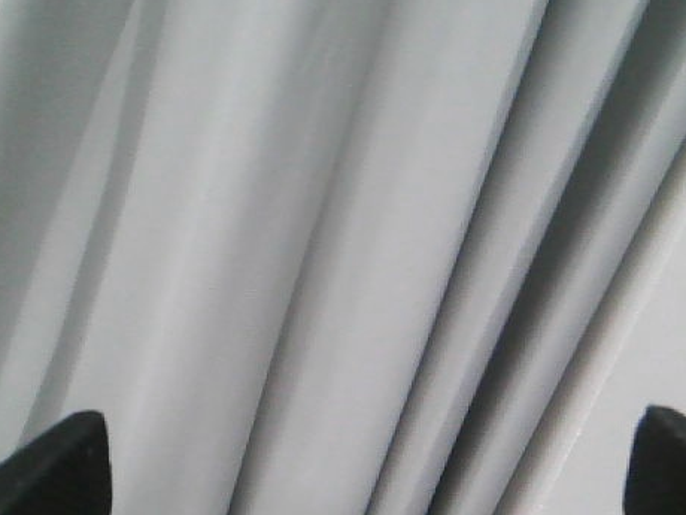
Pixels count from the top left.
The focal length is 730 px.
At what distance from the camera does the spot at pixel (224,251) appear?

~555 mm

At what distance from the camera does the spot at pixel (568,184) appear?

~570 mm

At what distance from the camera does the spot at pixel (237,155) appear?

~536 mm

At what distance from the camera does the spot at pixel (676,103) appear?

~528 mm

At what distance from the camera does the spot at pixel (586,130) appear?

~531 mm

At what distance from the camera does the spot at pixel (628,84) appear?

~541 mm

